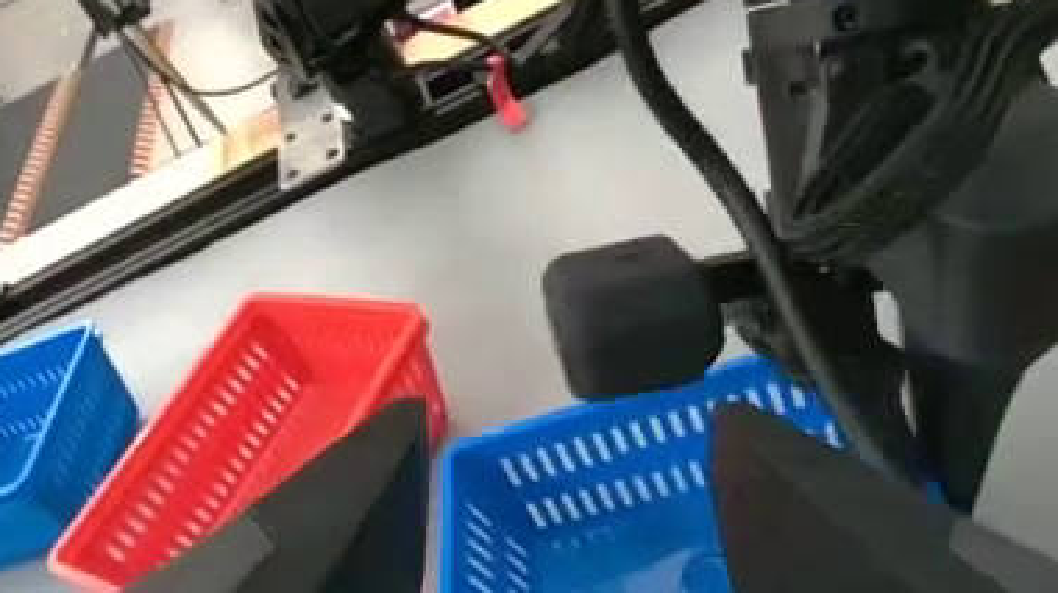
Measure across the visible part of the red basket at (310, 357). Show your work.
True span: about 15.3 cm
Opposite edges: (103, 482), (428, 329)
Span in pixels = sqrt((428 - 103)^2 + (482 - 329)^2) = 359 px
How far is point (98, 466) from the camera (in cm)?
47.0
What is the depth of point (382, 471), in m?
0.08
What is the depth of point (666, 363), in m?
0.21
